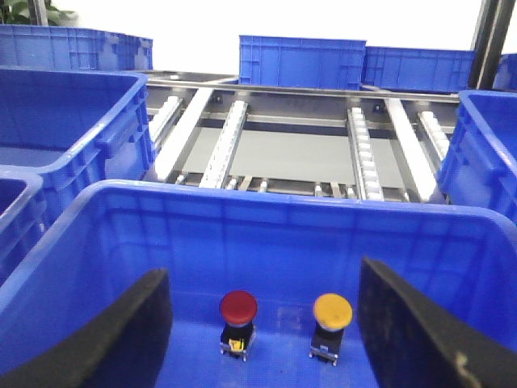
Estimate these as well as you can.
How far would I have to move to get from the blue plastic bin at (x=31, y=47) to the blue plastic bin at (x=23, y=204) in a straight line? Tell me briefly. Looks like 126.6 cm.
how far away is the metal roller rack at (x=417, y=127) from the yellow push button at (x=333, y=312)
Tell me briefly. They're about 72.7 cm apart.
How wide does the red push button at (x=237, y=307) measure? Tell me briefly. About 3.8 cm, judging by the image.
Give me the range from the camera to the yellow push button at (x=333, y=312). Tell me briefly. Estimated at 39.9 cm.
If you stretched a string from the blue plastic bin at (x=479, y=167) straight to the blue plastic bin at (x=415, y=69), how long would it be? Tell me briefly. approx 125.0 cm
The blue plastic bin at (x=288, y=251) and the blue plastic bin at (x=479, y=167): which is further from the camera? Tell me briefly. The blue plastic bin at (x=479, y=167) is deeper.
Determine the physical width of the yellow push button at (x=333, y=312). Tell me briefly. Around 3.8 cm, I'd say.
